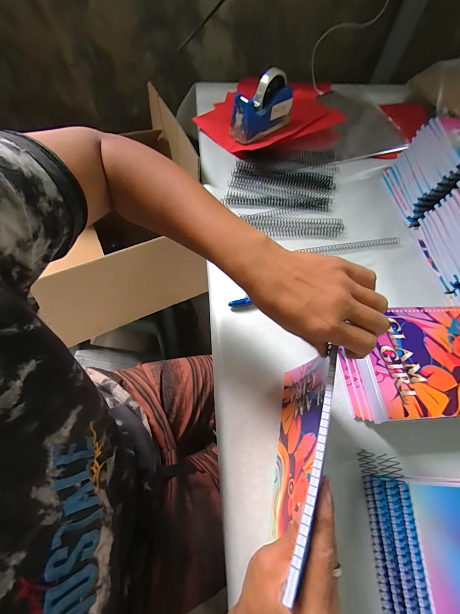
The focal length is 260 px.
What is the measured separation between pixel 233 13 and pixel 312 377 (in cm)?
95.7

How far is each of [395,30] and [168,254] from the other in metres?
0.924

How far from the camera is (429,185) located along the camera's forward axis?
1.653 ft

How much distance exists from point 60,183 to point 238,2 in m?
0.855

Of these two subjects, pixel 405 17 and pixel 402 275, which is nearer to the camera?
pixel 402 275

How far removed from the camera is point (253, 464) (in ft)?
1.074

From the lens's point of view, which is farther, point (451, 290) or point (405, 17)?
point (405, 17)

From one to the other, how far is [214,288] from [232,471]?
0.881 ft

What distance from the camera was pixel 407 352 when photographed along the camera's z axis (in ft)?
1.148

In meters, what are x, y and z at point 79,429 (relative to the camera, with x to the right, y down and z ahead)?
(-0.131, 0.107, 0.230)

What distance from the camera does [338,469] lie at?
330 millimetres

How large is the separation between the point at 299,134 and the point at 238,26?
42.2 cm

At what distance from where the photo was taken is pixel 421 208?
1.703ft

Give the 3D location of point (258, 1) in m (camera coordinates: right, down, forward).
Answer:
(0.075, -0.810, 0.699)

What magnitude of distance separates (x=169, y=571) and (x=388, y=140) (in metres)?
1.217

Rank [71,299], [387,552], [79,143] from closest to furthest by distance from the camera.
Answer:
[79,143], [387,552], [71,299]

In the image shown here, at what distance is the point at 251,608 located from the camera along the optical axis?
0.207 m

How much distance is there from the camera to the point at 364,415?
35.4 cm

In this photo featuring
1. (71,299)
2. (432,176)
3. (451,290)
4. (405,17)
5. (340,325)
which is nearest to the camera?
(340,325)

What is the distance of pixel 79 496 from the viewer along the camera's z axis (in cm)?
21.0

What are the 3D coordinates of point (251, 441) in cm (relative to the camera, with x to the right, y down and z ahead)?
(2.7, 17.4, 34.0)

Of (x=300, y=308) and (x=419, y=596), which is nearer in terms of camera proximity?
(x=300, y=308)

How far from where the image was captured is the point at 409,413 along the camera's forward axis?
31.2 cm
